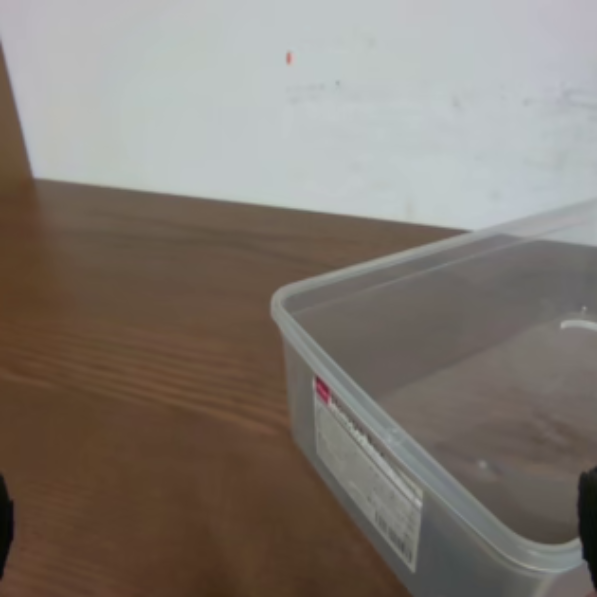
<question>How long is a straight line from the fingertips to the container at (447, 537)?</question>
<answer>12.6 cm</answer>
